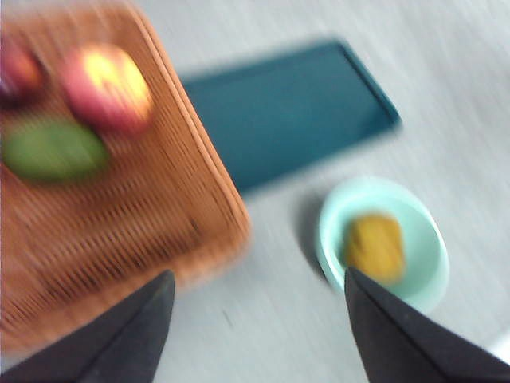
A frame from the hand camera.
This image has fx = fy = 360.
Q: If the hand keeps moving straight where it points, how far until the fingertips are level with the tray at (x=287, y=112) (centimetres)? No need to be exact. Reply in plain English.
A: The remaining forward travel before the fingers are even with the tray is 33 centimeters.
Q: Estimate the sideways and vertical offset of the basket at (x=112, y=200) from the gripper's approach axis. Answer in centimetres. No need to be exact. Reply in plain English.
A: To line the gripper up with the basket at (x=112, y=200) in its own frame, it should move 13 centimeters left and 5 centimeters down.
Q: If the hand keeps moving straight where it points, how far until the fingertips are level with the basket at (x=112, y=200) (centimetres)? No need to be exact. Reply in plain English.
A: The remaining forward travel before the fingers are even with the basket is 20 centimeters.
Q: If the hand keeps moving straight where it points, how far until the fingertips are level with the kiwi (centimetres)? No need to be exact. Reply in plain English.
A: The remaining forward travel before the fingers are even with the kiwi is 19 centimeters.
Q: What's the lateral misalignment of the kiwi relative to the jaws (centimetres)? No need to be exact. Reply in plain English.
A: The lateral shift required before the jaws line up with the kiwi is 10 centimeters right.
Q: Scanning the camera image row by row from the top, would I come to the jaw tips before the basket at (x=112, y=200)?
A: No.
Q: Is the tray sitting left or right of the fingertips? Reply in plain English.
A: With the gripper as reference, the tray sits to the right.
